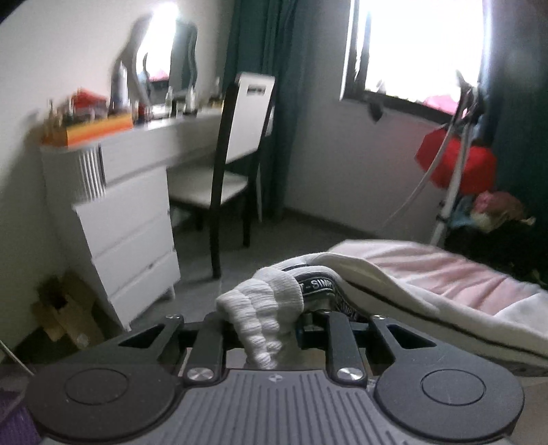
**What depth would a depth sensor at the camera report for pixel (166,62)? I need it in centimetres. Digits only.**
95.3

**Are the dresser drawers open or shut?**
They look shut.

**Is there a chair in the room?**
Yes, beside the dresser.

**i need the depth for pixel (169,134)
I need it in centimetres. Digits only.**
77.4

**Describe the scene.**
A black gripper holds a crumpled, patterned white item in a bedroom. Behind it are a bed with pale pink and white bedding, a white dresser with a mirror and bottles on top, and a dark-framed chair. Bright light comes through a window with dark curtains.

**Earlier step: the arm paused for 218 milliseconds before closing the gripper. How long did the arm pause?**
218 milliseconds

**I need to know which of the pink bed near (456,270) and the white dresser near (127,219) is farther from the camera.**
white dresser

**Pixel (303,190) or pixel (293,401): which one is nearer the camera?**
pixel (293,401)

